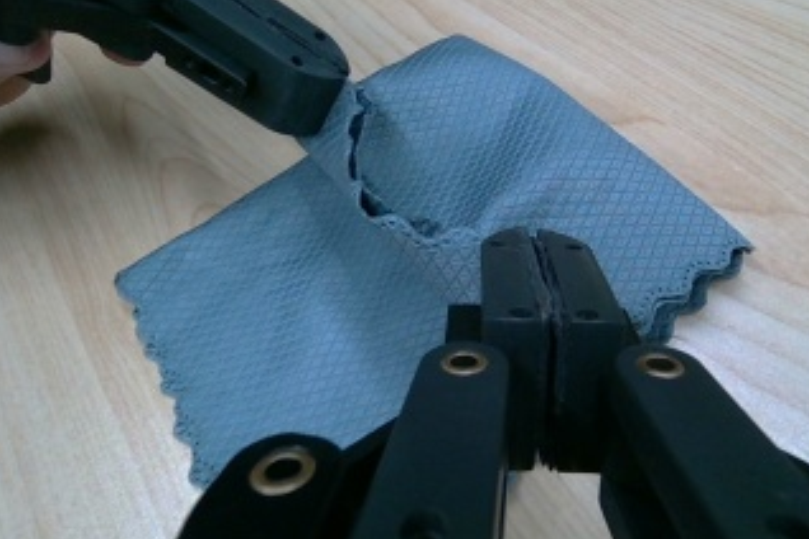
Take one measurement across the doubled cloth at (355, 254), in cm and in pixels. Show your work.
Physical size ≈ 14.9 cm
Edges: (137, 327), (649, 158)
Apparent size = sqrt((649 - 137)^2 + (327 - 158)^2) = 539 px
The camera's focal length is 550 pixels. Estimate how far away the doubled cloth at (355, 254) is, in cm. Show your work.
Depth = focal length * physical size / apparent size = 550 * 14.9 / 539 = 15.2 cm
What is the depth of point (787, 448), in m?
0.121
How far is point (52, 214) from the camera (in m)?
0.186
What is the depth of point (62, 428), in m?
0.143
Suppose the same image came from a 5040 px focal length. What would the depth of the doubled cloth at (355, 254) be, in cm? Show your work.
Depth = focal length * physical size / apparent size = 5040 * 14.9 / 539 = 139.3 cm
